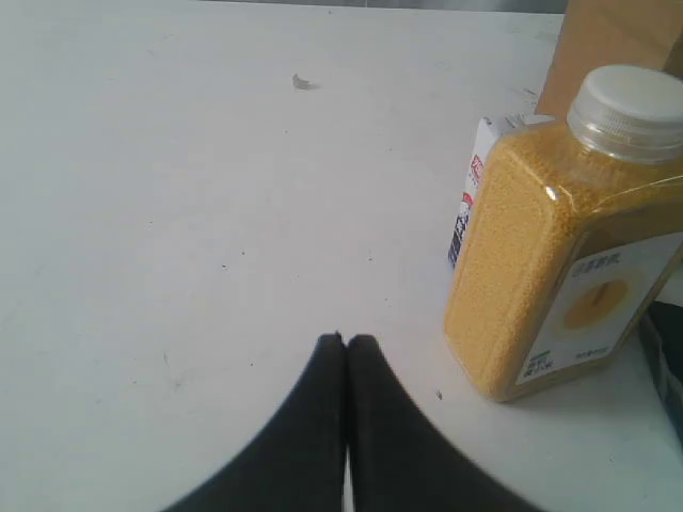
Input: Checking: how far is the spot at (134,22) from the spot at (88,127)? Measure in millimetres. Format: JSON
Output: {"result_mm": 218}
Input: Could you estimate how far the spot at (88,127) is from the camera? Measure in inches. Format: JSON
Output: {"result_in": 17.1}
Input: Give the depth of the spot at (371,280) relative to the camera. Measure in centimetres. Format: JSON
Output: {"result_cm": 32.2}
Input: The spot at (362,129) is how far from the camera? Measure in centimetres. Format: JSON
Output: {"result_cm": 45.4}
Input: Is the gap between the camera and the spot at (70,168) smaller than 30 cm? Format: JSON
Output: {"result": false}
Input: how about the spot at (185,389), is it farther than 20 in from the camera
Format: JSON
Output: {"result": false}
